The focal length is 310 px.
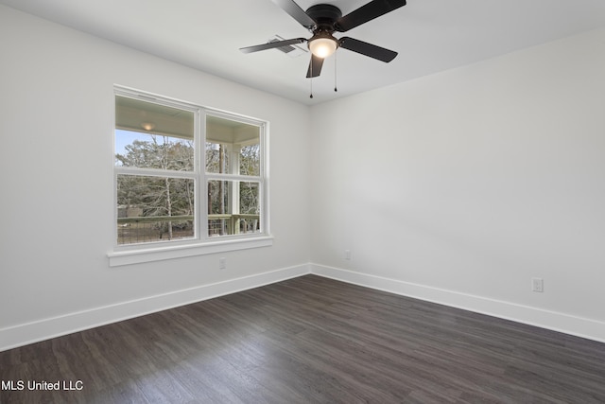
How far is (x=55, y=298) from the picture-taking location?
8.41ft

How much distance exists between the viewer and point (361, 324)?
2857mm

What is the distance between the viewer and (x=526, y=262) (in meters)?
2.90

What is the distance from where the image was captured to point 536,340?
2.53 m

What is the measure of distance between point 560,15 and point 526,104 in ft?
2.48

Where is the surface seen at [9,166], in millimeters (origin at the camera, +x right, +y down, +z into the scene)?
(-2280, -273, 2381)

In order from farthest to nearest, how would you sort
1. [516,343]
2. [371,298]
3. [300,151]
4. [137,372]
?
[300,151] → [371,298] → [516,343] → [137,372]

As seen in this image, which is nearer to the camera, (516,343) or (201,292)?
(516,343)

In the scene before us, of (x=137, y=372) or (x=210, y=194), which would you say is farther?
(x=210, y=194)

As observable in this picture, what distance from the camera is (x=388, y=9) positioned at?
1.88 m

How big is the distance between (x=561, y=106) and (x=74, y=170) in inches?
171

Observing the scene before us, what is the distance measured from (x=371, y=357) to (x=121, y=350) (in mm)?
1897

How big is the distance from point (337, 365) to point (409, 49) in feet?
9.27

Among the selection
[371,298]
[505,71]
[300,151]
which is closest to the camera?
[505,71]

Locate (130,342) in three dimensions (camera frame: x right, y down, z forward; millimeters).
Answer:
(-1387, 1131, 2471)

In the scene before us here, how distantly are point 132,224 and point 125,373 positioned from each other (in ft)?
5.01

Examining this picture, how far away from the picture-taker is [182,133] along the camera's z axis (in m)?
3.53

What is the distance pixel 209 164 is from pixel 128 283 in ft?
5.12

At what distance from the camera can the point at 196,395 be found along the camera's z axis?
180 centimetres

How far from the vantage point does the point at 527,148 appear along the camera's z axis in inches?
114

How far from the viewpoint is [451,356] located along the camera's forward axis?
7.44 feet

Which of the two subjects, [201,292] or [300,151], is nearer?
[201,292]

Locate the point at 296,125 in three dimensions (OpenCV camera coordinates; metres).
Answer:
(-0.09, -1.16, 4.64)
